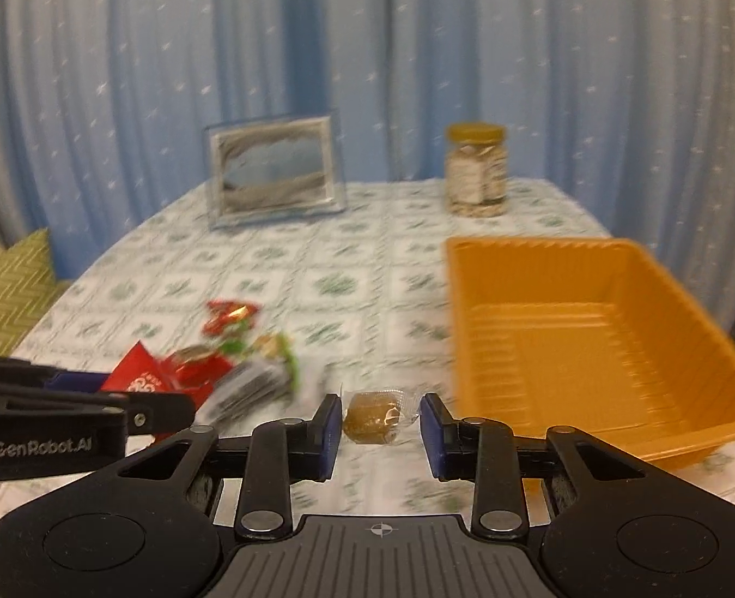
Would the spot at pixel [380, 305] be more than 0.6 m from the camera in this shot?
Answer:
nope
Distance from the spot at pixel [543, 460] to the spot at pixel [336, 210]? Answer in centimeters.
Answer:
That's roughly 58.4 cm.
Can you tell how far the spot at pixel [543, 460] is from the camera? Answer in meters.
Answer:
Depth: 0.080 m.
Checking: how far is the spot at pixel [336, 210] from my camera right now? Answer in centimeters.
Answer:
Its depth is about 63.1 cm.
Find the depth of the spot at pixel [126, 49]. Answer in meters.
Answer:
Around 0.723 m.
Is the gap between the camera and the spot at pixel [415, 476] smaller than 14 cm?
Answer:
nope
